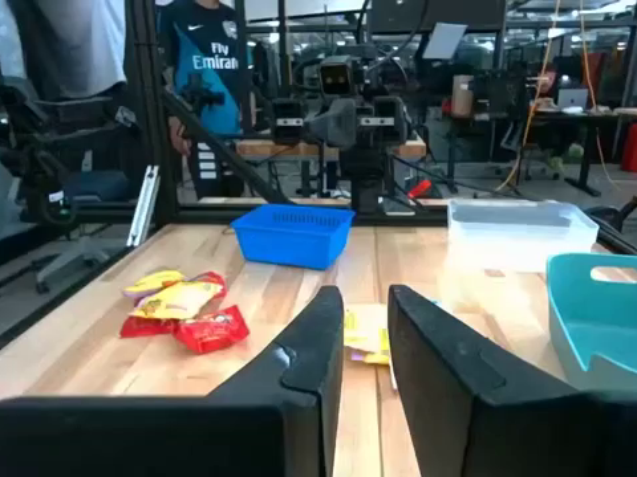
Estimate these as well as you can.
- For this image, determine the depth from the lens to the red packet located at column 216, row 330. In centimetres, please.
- 42.3 centimetres
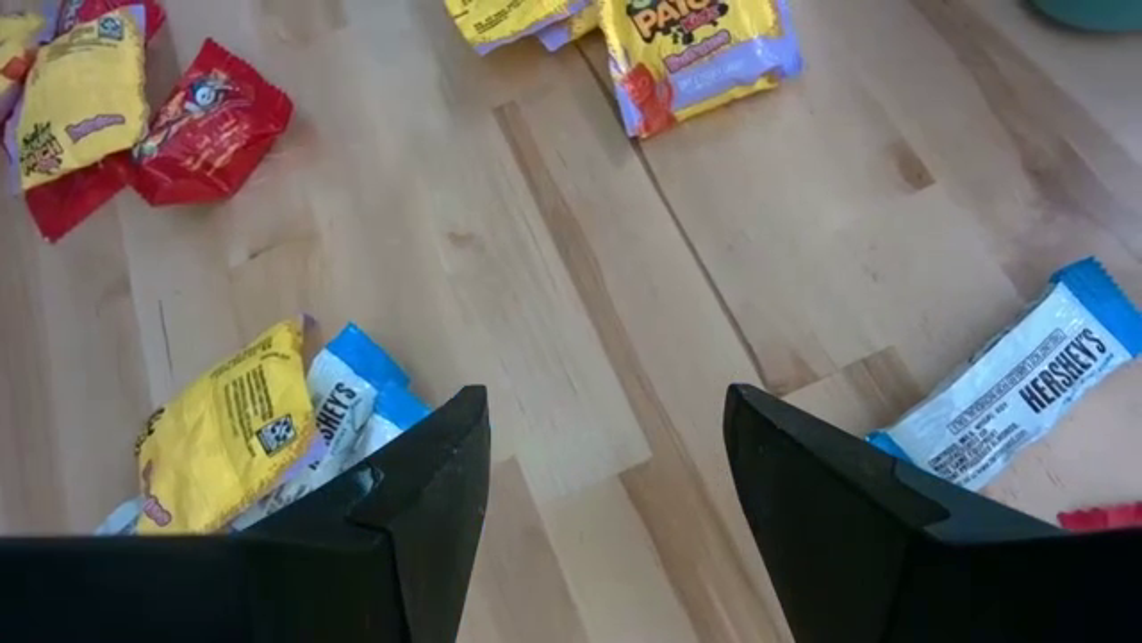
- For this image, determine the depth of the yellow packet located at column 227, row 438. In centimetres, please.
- 19.0 centimetres
